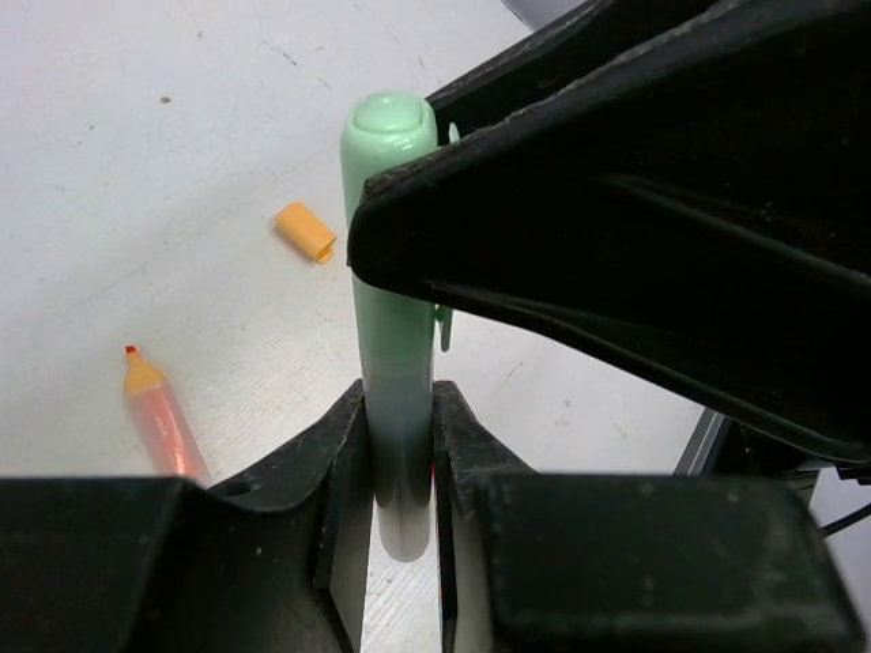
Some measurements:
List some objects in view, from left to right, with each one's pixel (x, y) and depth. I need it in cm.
orange highlighter: [170, 444], 29.5 cm
orange pen cap: [296, 222], 37.1 cm

